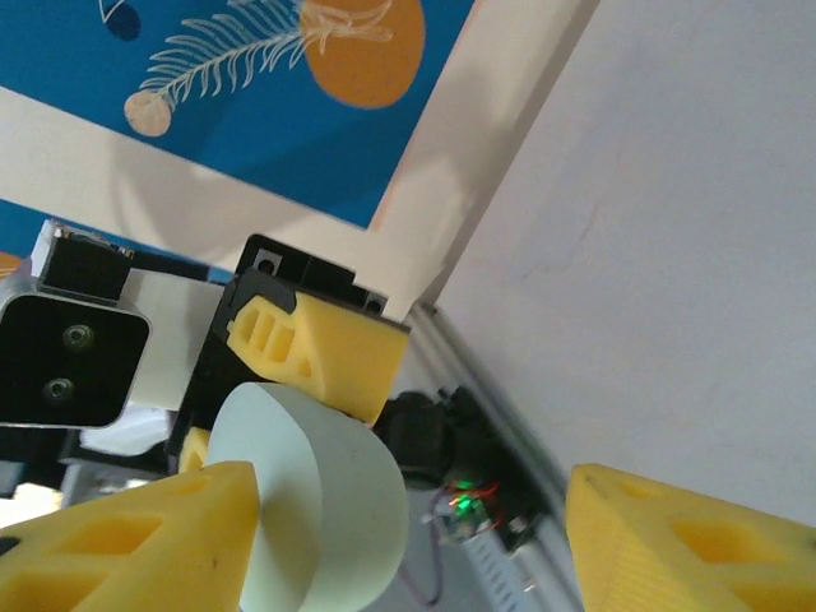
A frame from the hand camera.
Lateral offset direction of the case located at <338, 504> relative to the TCP: left or right?
Answer: left
